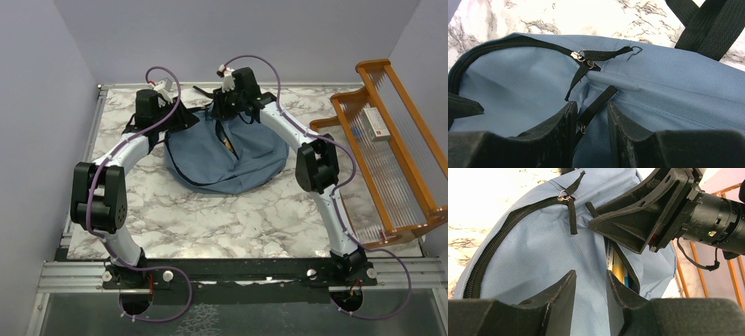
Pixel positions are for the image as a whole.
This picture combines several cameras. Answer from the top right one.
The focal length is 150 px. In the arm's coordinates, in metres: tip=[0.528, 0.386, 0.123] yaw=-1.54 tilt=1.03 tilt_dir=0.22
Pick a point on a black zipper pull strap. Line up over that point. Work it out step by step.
Black zipper pull strap: pixel (599, 100)
Spot straight below the gripper: (593, 103)
Offset right in the image ≈ 0.005 m
Offset up in the image ≈ 0.004 m
Image right, in the arm's axes = (cos(yaw), sin(yaw)) = (cos(-1.54), sin(-1.54)) = (0.031, -1.000)
Image up, in the arm's axes = (-sin(yaw), cos(yaw)) = (1.000, 0.031)
Move = offset right × image right + offset up × image up = 0.005 × (0.031, -1.000) + 0.004 × (1.000, 0.031) = (0.004, -0.005) m
Target = tip + move = (0.528, 0.386) + (0.004, -0.005) = (0.532, 0.381) m
Distance to move = √(0.004² + (-0.005)²) = 0.006 m
Lined up already (within 0.02 m)? 0.006 < 0.02, so yes
